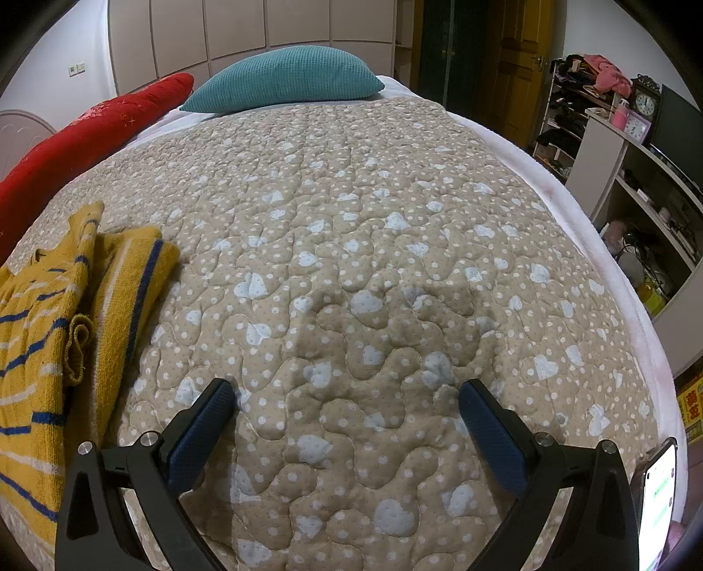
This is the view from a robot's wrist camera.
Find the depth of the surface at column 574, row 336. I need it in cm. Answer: 10.8 cm
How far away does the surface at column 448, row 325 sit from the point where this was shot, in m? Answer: 0.117 m
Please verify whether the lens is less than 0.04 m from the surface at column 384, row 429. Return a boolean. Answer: false
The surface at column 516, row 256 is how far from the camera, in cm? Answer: 14.3 cm
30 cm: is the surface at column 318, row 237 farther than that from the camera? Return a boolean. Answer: false
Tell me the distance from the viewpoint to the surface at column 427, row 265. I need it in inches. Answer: 5.5 in
